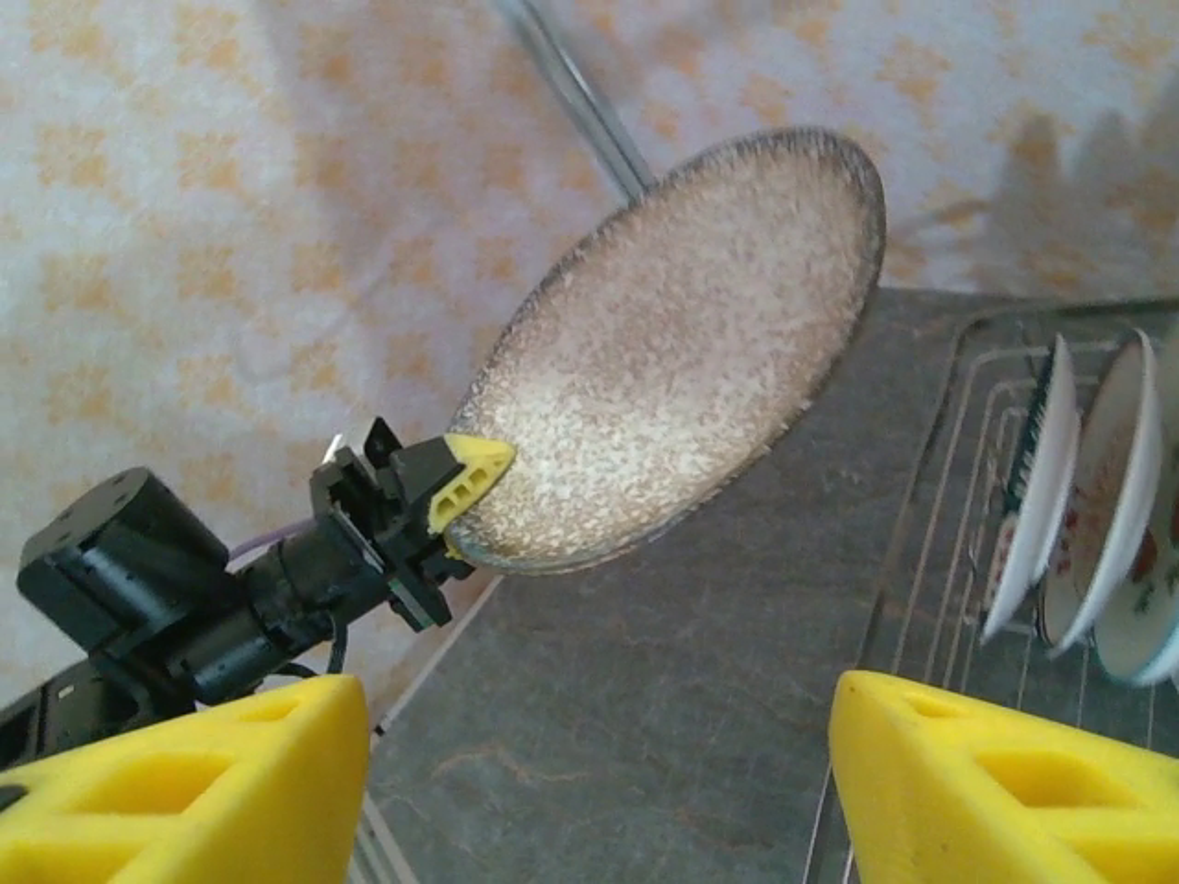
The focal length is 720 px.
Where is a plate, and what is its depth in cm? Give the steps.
Location: (1038, 483)
Edges: (999, 628), (1072, 365)
Size in pixels = sqrt((1072 - 999)^2 + (628 - 365)^2) = 273 px
Real size: about 13.9 cm
Depth = focal length * real size / size in pixels = 720 * 13.9 / 273 = 36.7 cm
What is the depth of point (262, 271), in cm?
64.0
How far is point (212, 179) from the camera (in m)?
0.602
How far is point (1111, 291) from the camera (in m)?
0.564
